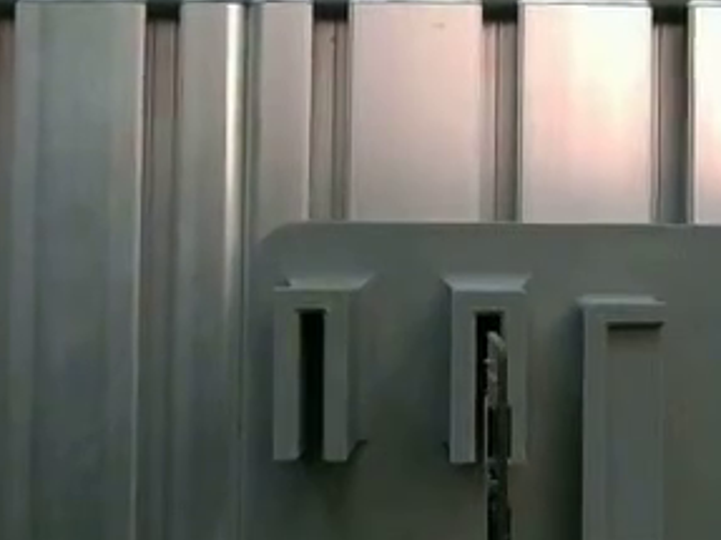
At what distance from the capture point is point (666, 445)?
218 mm

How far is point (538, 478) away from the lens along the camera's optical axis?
221mm

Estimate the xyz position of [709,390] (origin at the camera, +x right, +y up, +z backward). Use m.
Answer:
(0.078, -0.027, -0.217)

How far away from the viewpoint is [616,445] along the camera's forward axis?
211mm

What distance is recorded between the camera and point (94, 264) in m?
0.235

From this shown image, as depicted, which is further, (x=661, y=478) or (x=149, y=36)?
(x=149, y=36)

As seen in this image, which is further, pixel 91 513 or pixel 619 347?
pixel 91 513

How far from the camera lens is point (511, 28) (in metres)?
0.230

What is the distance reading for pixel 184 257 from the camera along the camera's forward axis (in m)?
0.233

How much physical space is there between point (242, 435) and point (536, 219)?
0.274 feet

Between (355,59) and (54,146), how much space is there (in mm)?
73

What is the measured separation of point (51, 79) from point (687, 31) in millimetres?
148

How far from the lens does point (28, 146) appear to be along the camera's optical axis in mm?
236

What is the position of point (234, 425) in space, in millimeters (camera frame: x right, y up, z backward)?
(-29, -36, -232)

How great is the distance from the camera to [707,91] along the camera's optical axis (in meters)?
0.223

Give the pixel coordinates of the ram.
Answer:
(496,468)

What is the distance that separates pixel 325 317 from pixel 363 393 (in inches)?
1.09
